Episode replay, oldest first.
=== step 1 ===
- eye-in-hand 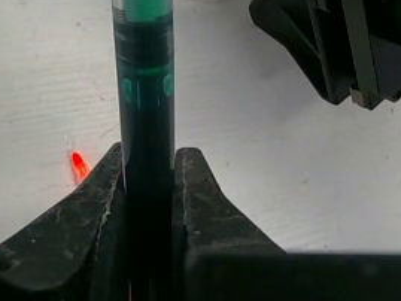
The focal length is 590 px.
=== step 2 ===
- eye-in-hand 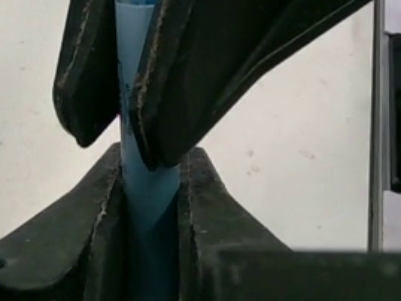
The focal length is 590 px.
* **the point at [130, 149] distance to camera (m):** 0.106
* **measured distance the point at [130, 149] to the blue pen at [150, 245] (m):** 0.022
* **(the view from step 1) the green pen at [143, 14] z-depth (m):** 0.090
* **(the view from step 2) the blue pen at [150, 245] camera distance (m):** 0.117
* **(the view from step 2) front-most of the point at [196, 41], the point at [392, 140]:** point at [196, 41]
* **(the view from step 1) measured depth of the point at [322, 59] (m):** 0.234
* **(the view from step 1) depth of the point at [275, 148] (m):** 0.304
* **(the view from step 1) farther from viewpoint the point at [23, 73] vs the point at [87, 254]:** point at [23, 73]
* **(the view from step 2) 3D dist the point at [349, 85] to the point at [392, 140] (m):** 0.072
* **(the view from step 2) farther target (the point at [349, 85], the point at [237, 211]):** point at [349, 85]
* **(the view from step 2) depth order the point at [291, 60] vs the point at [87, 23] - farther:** point at [291, 60]
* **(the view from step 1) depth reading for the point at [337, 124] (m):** 0.314
